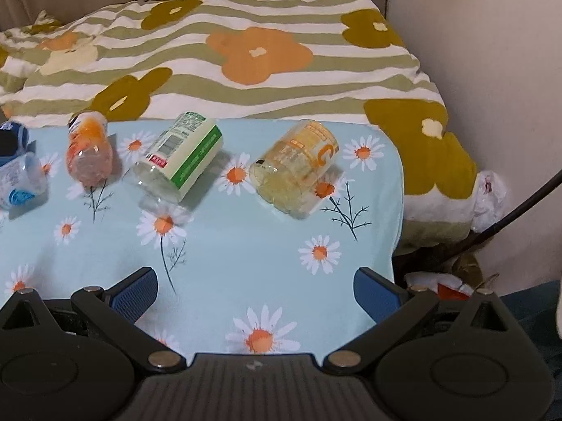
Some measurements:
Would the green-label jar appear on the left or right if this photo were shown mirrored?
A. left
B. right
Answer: B
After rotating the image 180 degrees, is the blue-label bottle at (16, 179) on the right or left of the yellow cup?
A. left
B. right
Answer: B
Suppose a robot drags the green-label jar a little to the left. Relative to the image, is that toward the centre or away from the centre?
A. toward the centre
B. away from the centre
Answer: B
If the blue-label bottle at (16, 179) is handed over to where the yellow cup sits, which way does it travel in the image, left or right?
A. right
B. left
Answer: A
